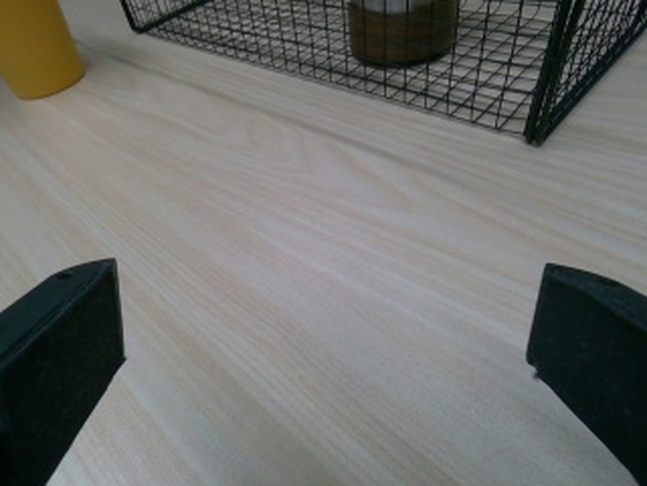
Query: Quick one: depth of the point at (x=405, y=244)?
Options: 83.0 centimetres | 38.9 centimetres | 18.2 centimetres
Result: 18.2 centimetres
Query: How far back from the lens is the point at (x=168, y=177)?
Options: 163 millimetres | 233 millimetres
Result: 233 millimetres
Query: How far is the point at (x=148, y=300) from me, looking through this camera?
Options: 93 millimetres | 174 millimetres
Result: 174 millimetres
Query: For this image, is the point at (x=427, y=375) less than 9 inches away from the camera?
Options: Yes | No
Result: Yes
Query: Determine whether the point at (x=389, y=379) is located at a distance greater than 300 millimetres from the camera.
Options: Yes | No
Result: No
